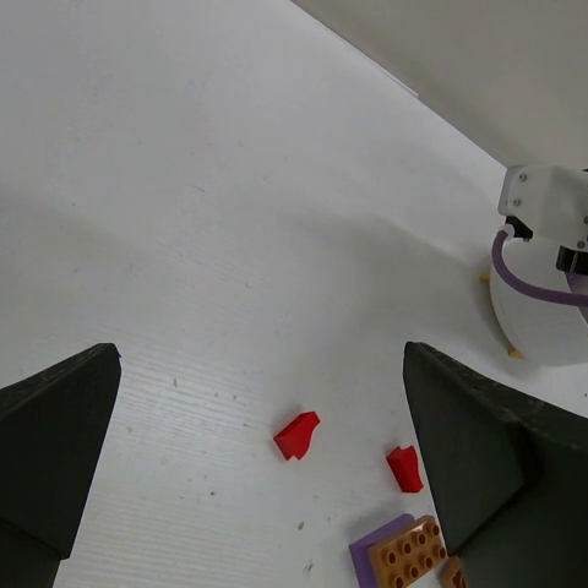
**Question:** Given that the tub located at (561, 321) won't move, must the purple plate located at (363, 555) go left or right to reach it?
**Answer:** Right

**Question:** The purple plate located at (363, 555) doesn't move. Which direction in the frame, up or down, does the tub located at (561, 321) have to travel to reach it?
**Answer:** Down

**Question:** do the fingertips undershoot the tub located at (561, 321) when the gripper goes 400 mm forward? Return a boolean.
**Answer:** False

